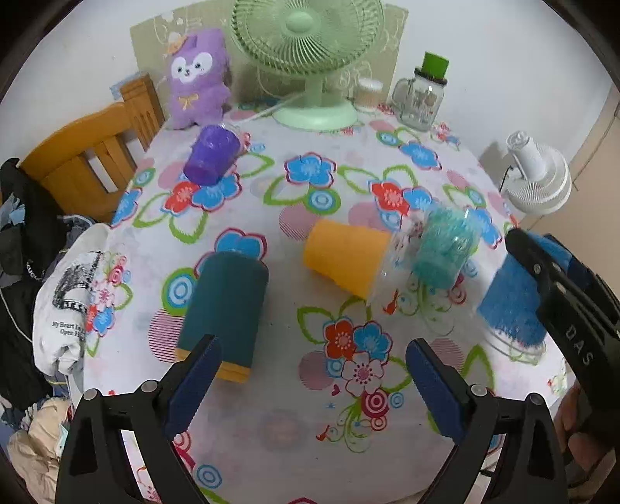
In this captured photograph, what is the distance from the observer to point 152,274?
0.789 feet

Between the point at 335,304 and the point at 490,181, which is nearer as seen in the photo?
the point at 335,304

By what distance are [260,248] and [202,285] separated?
0.09 metres

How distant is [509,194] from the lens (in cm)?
56.6

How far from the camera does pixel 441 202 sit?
1.050 feet

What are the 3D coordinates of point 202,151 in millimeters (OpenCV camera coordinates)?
(-147, -159, 267)

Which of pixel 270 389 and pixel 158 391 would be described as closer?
pixel 158 391

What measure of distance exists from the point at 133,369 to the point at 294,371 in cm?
17.9

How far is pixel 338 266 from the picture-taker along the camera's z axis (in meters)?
0.21

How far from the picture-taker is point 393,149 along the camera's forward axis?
0.37 metres

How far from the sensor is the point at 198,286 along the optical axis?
0.19 metres

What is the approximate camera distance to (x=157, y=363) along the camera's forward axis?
0.644ft

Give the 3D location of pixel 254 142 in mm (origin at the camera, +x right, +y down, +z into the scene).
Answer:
(-100, -220, 359)

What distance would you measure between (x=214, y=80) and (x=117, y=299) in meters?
0.41

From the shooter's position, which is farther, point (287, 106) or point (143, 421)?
point (287, 106)

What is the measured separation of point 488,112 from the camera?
1.538ft

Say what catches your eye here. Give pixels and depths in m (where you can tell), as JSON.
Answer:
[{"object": "teal cup", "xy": [441, 248], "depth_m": 0.215}, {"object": "orange cup", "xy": [345, 259], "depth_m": 0.202}, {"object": "purple cup", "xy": [211, 155], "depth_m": 0.272}, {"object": "plush toy", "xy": [197, 77]}, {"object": "dark green cup", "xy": [223, 310], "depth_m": 0.177}]

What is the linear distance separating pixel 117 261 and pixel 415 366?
0.35 m
